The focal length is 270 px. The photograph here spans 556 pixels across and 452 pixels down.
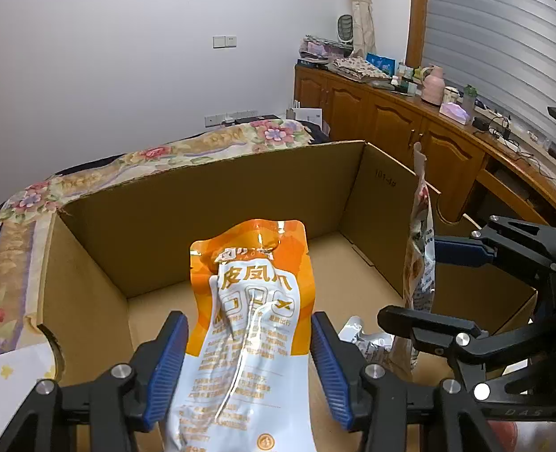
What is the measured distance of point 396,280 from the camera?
278mm

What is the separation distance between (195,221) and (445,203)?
4.572 feet

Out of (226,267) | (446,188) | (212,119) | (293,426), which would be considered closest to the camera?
(293,426)

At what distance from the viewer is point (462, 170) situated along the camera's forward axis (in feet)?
3.574

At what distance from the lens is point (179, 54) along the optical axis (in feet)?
4.739

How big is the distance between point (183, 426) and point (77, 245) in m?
0.169

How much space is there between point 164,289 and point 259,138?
3.349ft

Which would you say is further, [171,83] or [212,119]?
[212,119]

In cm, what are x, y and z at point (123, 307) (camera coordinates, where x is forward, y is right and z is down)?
(21.8, -14.3, 7.5)

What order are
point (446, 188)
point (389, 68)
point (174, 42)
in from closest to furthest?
1. point (446, 188)
2. point (174, 42)
3. point (389, 68)

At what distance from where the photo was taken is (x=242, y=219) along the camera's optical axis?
0.257 meters

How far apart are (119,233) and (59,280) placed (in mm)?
78

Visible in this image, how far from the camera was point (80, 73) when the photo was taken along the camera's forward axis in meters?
1.136

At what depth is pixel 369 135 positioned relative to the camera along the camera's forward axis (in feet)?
5.145

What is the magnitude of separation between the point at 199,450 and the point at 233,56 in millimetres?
2047

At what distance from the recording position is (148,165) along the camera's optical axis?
962 mm

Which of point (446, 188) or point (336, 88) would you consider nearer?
point (446, 188)

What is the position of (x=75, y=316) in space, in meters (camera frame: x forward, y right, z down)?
(0.126, -0.122, 0.053)

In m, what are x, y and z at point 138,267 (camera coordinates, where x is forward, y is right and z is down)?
(0.225, -0.127, 0.037)

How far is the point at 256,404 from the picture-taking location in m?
0.077

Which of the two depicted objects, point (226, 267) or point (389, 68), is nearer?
point (226, 267)

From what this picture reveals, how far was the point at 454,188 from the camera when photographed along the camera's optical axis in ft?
3.800

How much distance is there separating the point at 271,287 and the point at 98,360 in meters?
0.124
